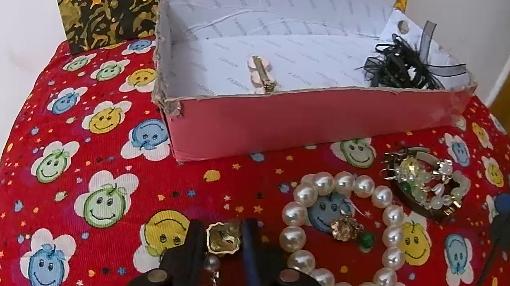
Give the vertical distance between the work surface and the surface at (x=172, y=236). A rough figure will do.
0 inches
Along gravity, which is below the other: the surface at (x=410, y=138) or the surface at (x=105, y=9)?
The surface at (x=410, y=138)
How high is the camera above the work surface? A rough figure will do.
5 inches
